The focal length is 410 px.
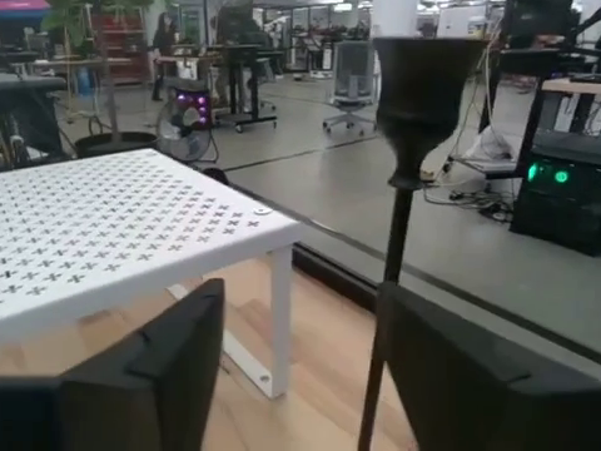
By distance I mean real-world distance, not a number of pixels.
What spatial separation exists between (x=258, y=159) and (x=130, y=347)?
13.122ft

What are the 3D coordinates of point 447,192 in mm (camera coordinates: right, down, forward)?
(1120, -254, 3240)

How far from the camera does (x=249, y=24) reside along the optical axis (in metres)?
4.706

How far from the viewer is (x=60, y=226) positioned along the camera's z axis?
223 mm

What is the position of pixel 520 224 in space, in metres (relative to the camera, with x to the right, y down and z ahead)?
(1.349, -0.003, 2.634)

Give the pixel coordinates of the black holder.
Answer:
(401, 188)

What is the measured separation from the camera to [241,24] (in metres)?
4.667

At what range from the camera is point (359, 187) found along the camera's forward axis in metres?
3.336

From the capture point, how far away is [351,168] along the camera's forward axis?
12.469 ft

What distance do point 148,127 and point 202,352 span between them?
13.898ft

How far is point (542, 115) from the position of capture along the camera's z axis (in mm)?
2784

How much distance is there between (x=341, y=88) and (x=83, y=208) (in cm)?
534.5

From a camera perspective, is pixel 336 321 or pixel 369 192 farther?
pixel 369 192

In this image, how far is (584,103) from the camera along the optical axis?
280.7 centimetres

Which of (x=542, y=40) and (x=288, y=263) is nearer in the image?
(x=288, y=263)

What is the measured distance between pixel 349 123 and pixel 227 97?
156.5 cm

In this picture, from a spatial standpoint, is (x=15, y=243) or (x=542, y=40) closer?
(x=15, y=243)

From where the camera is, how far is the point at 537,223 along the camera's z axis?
2550 millimetres
